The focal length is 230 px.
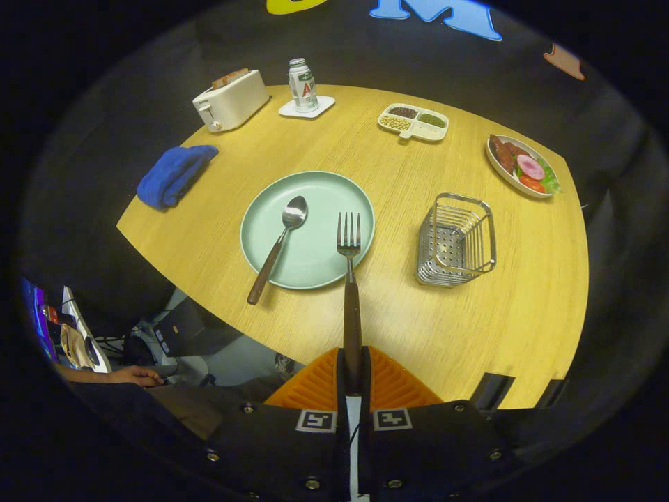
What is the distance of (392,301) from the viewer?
0.965 ft

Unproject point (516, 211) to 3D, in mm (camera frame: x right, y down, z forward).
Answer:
(338, -90, 322)

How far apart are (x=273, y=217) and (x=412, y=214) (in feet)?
0.742

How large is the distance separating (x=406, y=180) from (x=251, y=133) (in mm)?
430

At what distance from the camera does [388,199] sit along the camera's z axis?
1.187 ft

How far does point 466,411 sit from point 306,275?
278 mm

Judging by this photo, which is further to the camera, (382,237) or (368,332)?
(382,237)

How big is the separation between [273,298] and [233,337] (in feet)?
2.762

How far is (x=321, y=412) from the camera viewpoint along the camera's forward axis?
0.065 m

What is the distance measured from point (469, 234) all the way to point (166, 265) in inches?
21.71

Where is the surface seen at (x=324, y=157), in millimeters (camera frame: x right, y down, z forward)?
(-23, -217, 425)

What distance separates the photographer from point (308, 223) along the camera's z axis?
0.357 meters

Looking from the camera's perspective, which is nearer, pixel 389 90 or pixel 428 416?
pixel 428 416

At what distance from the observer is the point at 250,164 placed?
446 millimetres

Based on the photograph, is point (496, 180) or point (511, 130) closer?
point (496, 180)

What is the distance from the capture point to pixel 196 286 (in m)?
0.341

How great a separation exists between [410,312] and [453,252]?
12.2cm

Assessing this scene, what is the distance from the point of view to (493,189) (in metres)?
0.347

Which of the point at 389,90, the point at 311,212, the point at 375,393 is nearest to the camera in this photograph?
the point at 375,393

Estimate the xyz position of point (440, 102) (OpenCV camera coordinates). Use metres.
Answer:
(0.307, -0.526, 0.497)

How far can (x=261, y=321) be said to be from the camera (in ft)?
1.003

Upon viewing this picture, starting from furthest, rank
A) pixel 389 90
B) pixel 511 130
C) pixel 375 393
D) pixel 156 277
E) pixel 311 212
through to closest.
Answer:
pixel 156 277, pixel 389 90, pixel 511 130, pixel 311 212, pixel 375 393

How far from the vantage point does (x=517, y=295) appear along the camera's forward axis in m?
0.264
